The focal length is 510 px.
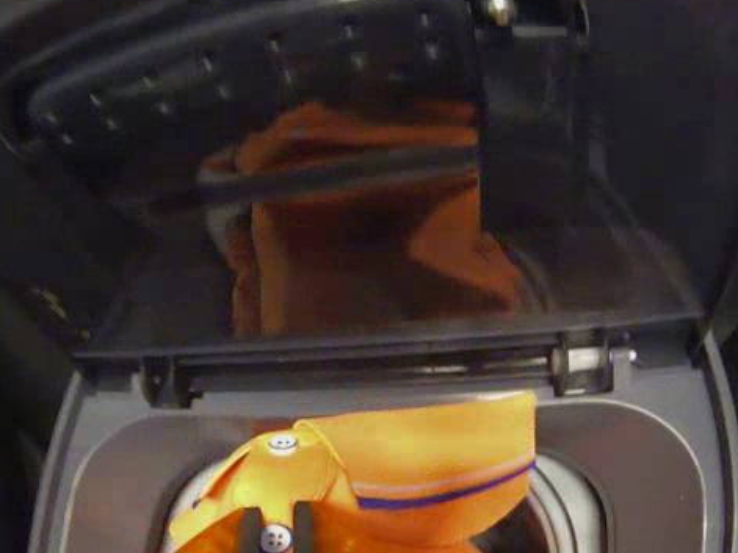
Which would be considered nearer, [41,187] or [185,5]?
[185,5]

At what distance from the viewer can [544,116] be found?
0.143m

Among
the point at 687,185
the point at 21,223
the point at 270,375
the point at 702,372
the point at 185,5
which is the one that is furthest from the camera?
the point at 270,375

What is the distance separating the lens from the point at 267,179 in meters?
0.166

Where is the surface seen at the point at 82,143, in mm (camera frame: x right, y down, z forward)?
(-97, -56, 153)

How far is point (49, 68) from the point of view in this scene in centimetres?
13.1

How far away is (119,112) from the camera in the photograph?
0.472ft

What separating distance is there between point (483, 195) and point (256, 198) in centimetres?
7.7

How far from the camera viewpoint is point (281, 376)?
0.854 ft

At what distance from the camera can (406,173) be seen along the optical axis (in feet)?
0.534

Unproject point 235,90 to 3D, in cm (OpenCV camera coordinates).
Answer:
(-3.7, -6.4, 13.8)

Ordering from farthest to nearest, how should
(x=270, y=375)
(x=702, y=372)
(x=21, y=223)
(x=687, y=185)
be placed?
(x=270, y=375) → (x=702, y=372) → (x=21, y=223) → (x=687, y=185)

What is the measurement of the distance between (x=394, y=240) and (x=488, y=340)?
7.6cm

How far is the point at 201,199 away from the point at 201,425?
163mm

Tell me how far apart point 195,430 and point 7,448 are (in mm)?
565

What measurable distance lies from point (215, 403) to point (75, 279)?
107mm

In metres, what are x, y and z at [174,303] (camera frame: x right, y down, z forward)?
(-0.089, 0.014, 0.224)

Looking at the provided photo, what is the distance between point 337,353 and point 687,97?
194mm

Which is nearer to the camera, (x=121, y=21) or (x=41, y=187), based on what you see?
(x=121, y=21)

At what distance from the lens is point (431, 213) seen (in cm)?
17.6

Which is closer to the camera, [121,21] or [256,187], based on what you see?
[121,21]

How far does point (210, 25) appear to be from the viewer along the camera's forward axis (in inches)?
4.91

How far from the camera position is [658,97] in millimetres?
134
